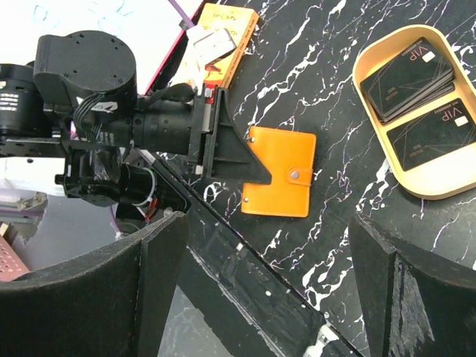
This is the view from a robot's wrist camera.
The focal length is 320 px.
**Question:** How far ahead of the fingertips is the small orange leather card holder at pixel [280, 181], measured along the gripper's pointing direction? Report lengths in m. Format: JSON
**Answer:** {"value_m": 0.169}

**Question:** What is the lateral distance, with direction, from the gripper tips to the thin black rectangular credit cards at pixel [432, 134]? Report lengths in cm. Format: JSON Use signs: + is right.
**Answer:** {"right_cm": 17.5}

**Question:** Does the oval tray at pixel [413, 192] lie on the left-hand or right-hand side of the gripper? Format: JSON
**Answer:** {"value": "right"}

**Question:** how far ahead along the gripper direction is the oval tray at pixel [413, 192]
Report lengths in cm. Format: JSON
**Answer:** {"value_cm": 11.8}

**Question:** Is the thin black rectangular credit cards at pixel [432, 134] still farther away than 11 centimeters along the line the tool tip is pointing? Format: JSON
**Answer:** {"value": true}

